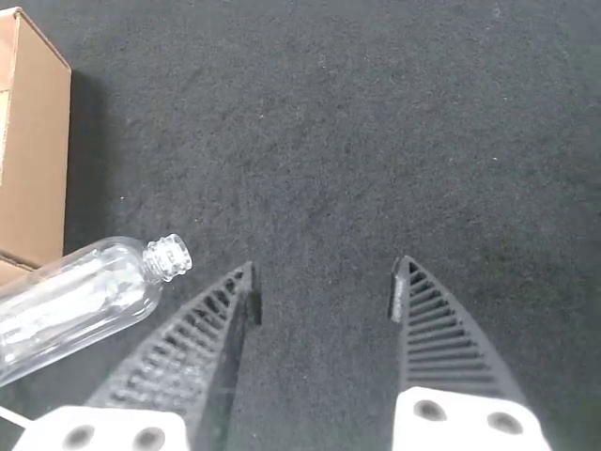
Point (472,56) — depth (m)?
0.244m

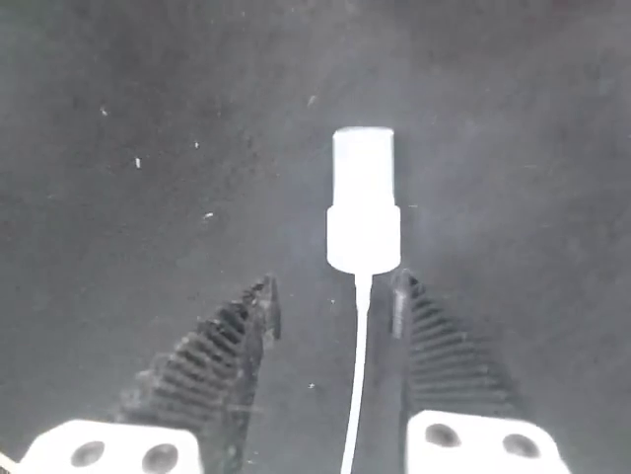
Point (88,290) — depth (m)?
0.163m

